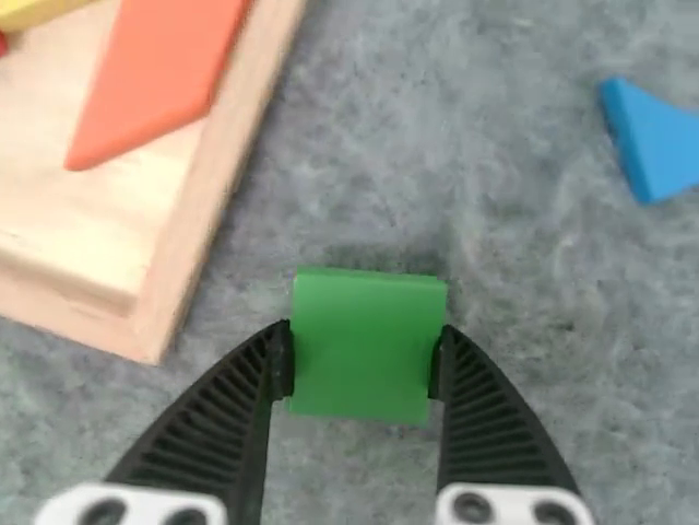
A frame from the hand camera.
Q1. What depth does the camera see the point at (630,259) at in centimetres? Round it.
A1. 14

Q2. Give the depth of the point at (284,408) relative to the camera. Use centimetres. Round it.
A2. 14

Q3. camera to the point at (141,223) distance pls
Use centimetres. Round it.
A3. 13

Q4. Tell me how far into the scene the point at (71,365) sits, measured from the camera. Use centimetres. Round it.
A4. 13

